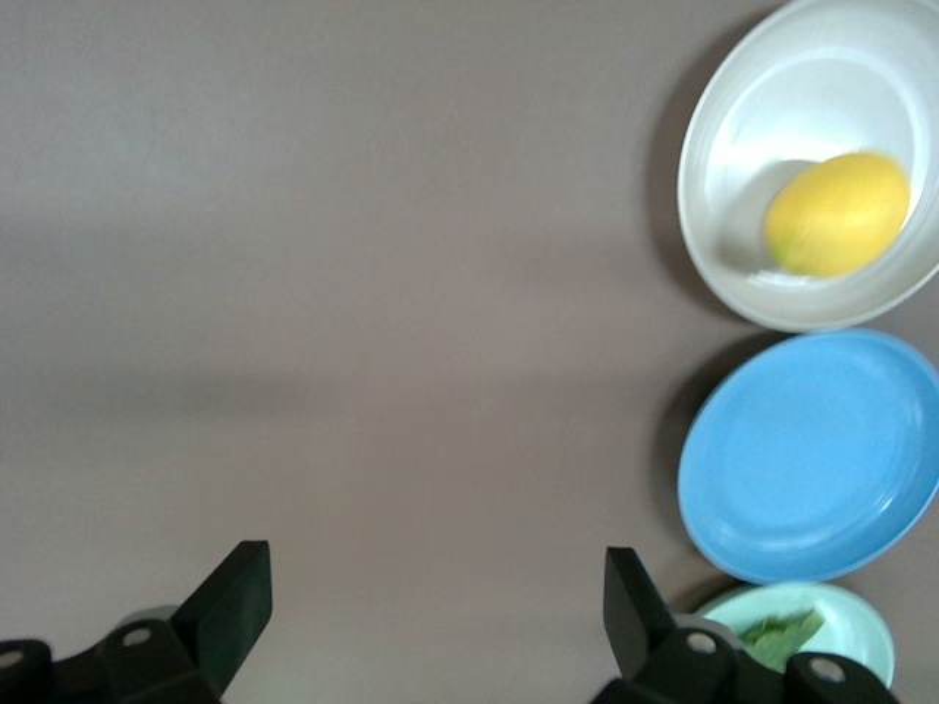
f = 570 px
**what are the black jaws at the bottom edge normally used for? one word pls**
Gripping

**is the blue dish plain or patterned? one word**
Plain

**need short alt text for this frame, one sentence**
A robot gripper over a grey surface with a row of white, blue and pale green dishes on the right, the white one holding a yellow fruit.

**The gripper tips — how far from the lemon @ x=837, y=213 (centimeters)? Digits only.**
29.0

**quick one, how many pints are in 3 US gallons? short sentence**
There are 24 US pints in 3 US gallons.

